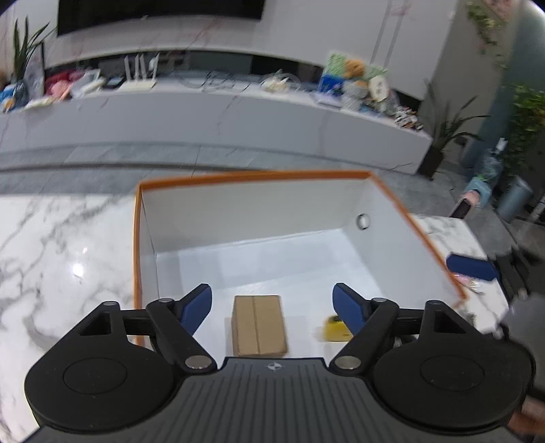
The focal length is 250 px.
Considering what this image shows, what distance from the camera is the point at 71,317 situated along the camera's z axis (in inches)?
8.45

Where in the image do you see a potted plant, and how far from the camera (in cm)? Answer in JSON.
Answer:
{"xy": [439, 143], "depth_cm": 145.7}

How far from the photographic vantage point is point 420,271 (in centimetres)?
26.8

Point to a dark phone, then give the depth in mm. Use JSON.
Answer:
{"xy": [460, 208], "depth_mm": 1111}

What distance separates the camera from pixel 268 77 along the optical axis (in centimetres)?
126.6

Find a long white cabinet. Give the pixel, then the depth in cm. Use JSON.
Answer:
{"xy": [221, 116], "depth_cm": 117.1}

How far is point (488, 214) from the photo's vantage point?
1.59 meters

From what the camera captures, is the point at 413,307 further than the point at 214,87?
No

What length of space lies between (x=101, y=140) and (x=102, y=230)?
46.88 inches

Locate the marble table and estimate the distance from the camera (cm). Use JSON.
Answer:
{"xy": [61, 255], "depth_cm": 26.3}

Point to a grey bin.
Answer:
(514, 198)

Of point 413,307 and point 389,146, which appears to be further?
point 389,146

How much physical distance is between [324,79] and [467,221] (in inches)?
52.82

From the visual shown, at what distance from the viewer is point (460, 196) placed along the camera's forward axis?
1.57 meters

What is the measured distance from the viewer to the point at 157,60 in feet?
3.44

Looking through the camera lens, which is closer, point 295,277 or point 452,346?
point 452,346

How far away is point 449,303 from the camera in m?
0.22

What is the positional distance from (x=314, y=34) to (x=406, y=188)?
3.483 feet

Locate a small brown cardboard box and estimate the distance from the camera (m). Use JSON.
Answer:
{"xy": [258, 325], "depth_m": 0.205}

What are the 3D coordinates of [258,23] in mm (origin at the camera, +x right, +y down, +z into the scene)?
(-84, -1083, 1022)

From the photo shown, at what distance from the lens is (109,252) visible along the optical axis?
29.0cm

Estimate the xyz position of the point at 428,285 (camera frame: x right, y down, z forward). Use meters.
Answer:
(0.183, 0.067, 0.257)

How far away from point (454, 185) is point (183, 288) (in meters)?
2.15
